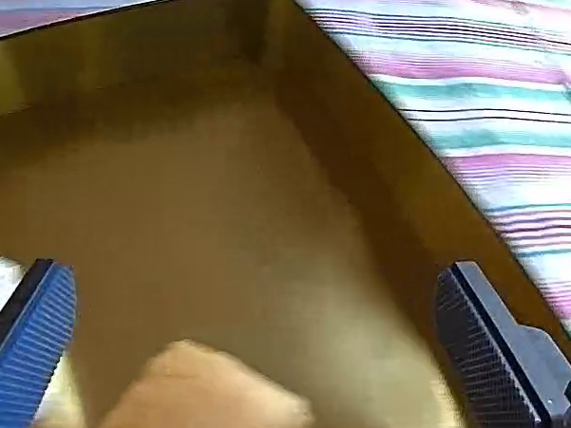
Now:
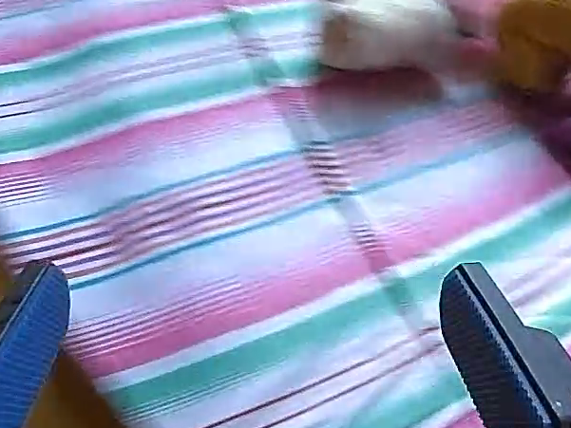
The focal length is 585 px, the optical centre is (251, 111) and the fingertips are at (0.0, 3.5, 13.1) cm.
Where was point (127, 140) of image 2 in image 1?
[499, 162]
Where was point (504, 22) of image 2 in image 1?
out of view
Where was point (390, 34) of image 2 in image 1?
out of view
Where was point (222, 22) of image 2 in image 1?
[562, 92]
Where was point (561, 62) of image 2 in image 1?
out of view
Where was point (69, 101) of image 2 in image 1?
[452, 120]
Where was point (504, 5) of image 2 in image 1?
out of view
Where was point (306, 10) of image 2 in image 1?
out of view
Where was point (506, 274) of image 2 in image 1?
out of view
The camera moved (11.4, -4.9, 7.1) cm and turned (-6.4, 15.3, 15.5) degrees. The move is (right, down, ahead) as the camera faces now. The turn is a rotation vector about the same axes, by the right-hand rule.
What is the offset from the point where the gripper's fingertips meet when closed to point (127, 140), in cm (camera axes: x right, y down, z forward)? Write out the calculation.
Match in image 1: (499, 162)
Lens distortion: too large to triangulate
Depth ≈ 27.1 cm
Right of the camera ≈ -5.9 cm
Down from the camera ≈ 1.4 cm
Offset = (right, down, depth) - fingertips = (-5.9, 1.4, 27.1) - (0.0, 3.5, 13.1) = (-5.9, -2.1, 14.0) cm
Between the fingers? no
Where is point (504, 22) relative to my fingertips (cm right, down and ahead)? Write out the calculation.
Match in image 1: out of view, so can't triangulate
Depth ≈ 30.7 cm
Right of the camera ≈ 14.4 cm
Down from the camera ≈ -5.1 cm
Offset = (right, down, depth) - fingertips = (14.4, -5.1, 30.7) - (0.0, 3.5, 13.1) = (14.4, -8.6, 17.6) cm
Between the fingers? no
